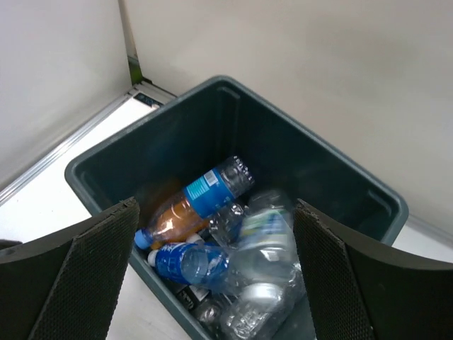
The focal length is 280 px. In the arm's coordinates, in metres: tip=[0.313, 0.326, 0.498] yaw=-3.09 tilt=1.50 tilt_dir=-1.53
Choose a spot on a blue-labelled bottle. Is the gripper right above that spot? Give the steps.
Blue-labelled bottle: at (211, 185)
Going straight down, the gripper lands at: (212, 313)
Error right in the picture ≈ -0.008 m
Error up in the picture ≈ 0.165 m
Picture right, in the arm's axes = (cos(yaw), sin(yaw)) = (cos(-3.09), sin(-3.09)) = (-0.999, -0.052)
Picture up, in the arm's axes = (-sin(yaw), cos(yaw)) = (0.052, -0.999)
Move = error right × picture right + error up × picture up = -0.008 × (-0.999, -0.052) + 0.165 × (0.052, -0.999) = (0.017, -0.164) m
Goal = tip + move = (0.313, 0.326) + (0.017, -0.164) = (0.330, 0.162) m
Distance to move = √(0.017² + (-0.164)²) = 0.165 m
Lined up (within 0.02 m)? 0.165 ≥ 0.02, so no
